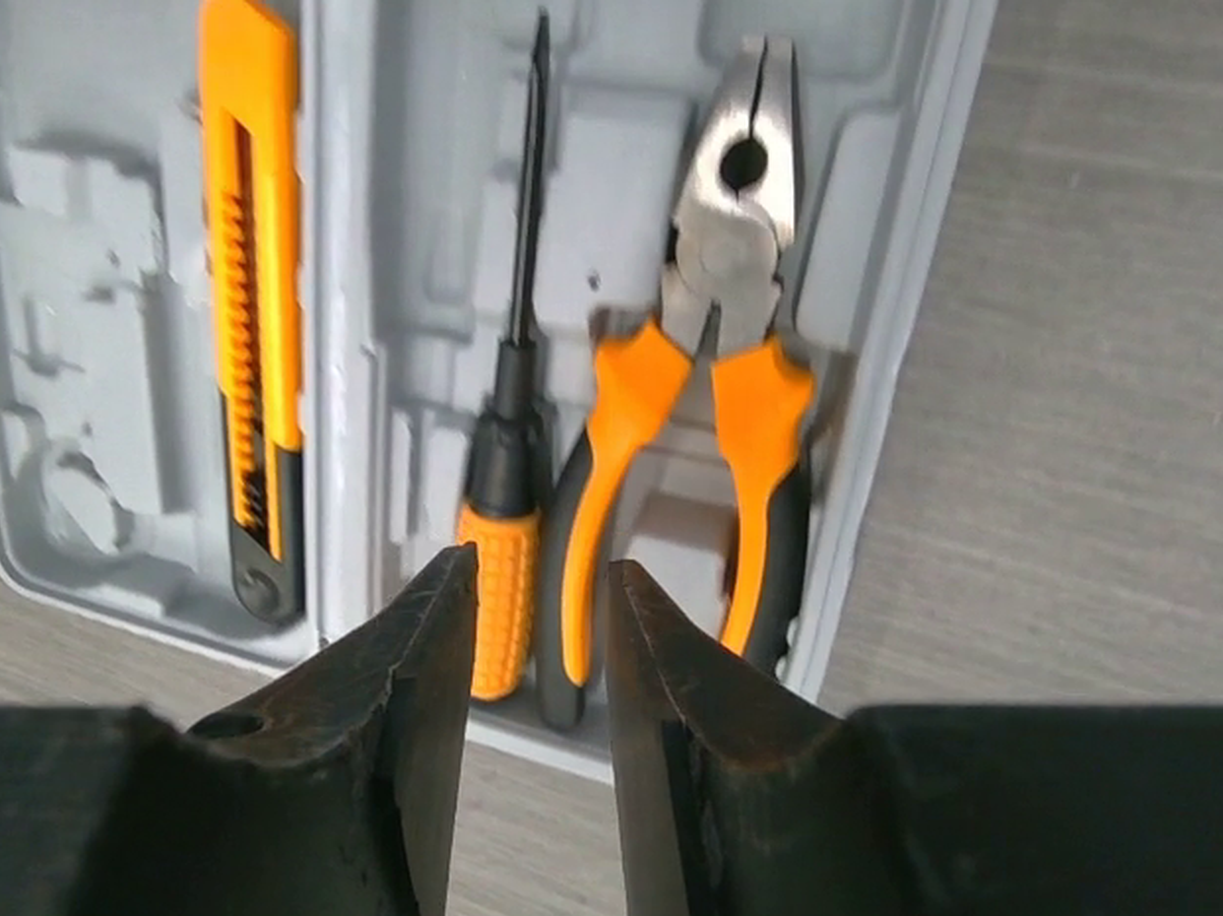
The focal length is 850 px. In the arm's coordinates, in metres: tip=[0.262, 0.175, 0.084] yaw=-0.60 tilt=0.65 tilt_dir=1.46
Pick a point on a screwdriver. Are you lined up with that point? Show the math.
Screwdriver: at (499, 481)
Spot straight below the gripper: (612, 488)
Error right in the image ≈ -0.028 m
Error up in the image ≈ -0.002 m
Image right, in the arm's axes = (cos(yaw), sin(yaw)) = (cos(-0.60), sin(-0.60)) = (0.825, -0.565)
Image up, in the arm's axes = (-sin(yaw), cos(yaw)) = (0.565, 0.825)
Move = error right × image right + error up × image up = -0.028 × (0.825, -0.565) + (-0.002) × (0.565, 0.825) = (-0.024, 0.014) m
Target = tip + move = (0.262, 0.175) + (-0.024, 0.014) = (0.238, 0.189) m
Length of the move = √((-0.024)² + 0.014²) = 0.028 m
Lined up (within 0.02 m)? 0.028 ≥ 0.02, so no
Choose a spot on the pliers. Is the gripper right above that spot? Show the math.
Pliers: at (719, 316)
Spot straight below the gripper: (612, 488)
Error right in the image ≈ 0.021 m
Error up in the image ≈ 0.039 m
Image right, in the arm's axes = (cos(yaw), sin(yaw)) = (cos(-0.60), sin(-0.60)) = (0.825, -0.565)
Image up, in the arm's axes = (-sin(yaw), cos(yaw)) = (0.565, 0.825)
Move = error right × image right + error up × image up = 0.021 × (0.825, -0.565) + 0.039 × (0.565, 0.825) = (0.039, 0.020) m
Target = tip + move = (0.262, 0.175) + (0.039, 0.020) = (0.301, 0.195) m
Length of the move = √(0.039² + 0.020²) = 0.044 m
Lined up (within 0.02 m)? 0.044 ≥ 0.02, so no
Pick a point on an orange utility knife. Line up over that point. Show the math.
Orange utility knife: at (251, 44)
Spot straight below the gripper: (612, 488)
Error right in the image ≈ -0.082 m
Error up in the image ≈ 0.094 m
Image right, in the arm's axes = (cos(yaw), sin(yaw)) = (cos(-0.60), sin(-0.60)) = (0.825, -0.565)
Image up, in the arm's axes = (-sin(yaw), cos(yaw)) = (0.565, 0.825)
Move = error right × image right + error up × image up = -0.082 × (0.825, -0.565) + 0.094 × (0.565, 0.825) = (-0.015, 0.124) m
Target = tip + move = (0.262, 0.175) + (-0.015, 0.124) = (0.247, 0.299) m
Length of the move = √((-0.015)² + 0.124²) = 0.125 m
Lined up already (within 0.02 m)? 0.125 ≥ 0.02, so no
